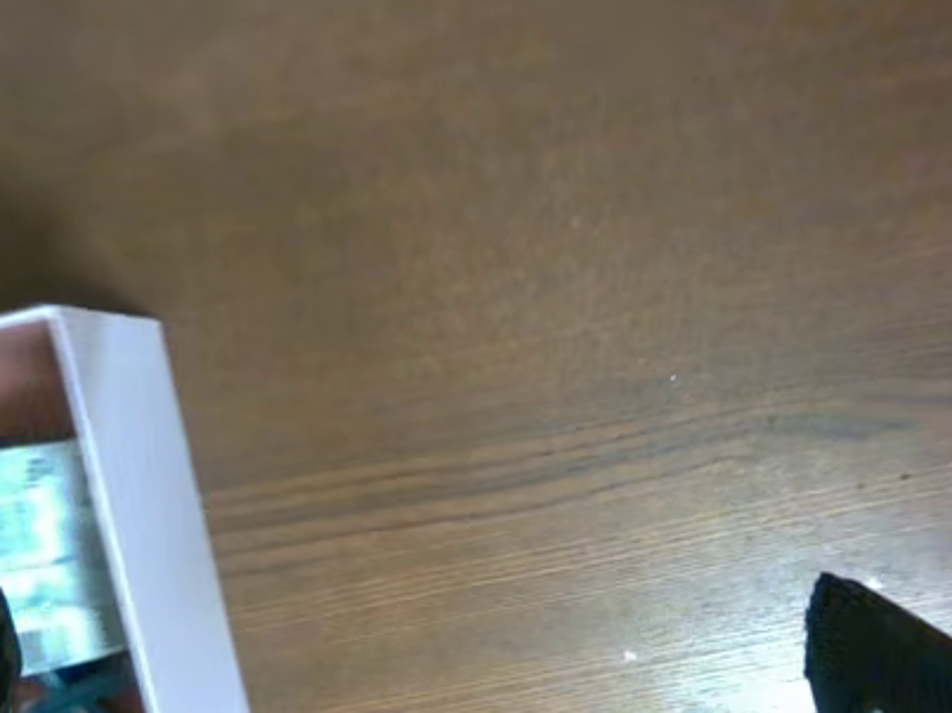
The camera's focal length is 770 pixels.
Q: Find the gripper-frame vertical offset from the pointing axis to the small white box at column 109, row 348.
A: down by 3.7 cm
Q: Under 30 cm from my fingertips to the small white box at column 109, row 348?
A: yep
